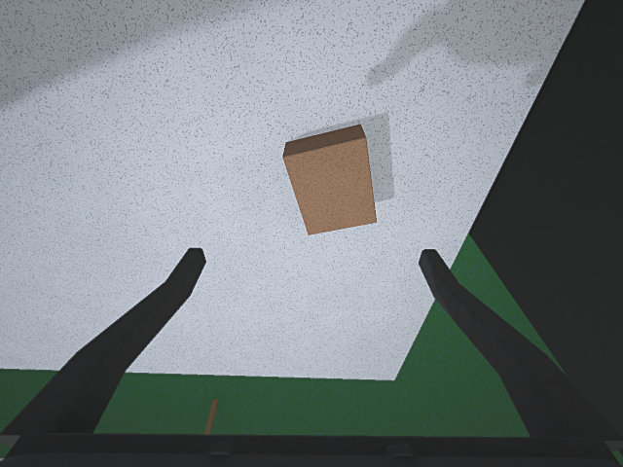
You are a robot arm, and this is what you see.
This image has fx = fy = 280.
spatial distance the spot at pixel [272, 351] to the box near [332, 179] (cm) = 34.8
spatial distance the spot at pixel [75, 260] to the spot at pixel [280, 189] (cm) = 27.4
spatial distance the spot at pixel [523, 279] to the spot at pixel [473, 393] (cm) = 203.9
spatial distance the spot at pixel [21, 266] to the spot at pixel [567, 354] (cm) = 91.9
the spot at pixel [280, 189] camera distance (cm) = 27.2
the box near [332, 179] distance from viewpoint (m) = 0.228
